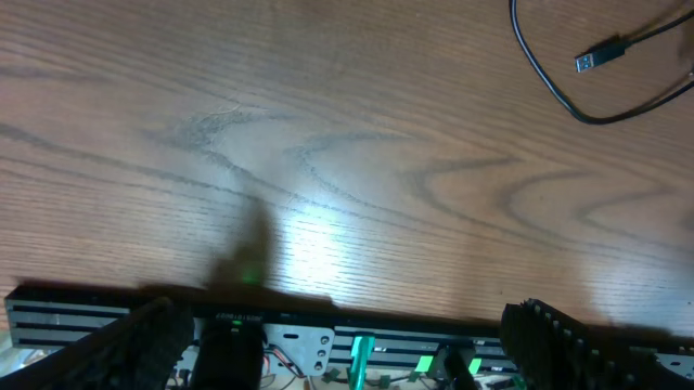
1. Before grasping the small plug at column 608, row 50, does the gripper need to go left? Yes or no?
no
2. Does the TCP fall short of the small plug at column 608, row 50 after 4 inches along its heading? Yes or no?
yes
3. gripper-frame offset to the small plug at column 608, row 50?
right 9.0 inches, up 2.1 inches, forward 10.2 inches
